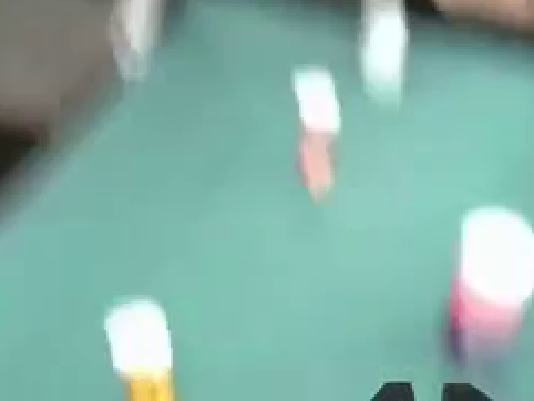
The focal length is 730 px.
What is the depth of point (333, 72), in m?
0.569
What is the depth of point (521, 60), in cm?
60.0
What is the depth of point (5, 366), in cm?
36.9
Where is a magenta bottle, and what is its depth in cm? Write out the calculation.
Position in the image: (495, 284)
Edge pixels: (452, 279), (532, 293)
Size in the image = √((532 − 452)² + (293 − 279)²) = 81 px
Actual size ≈ 4.1 cm
Depth = focal length × actual size / size in the image = 730 × 4.1 / 81 = 37.0 cm
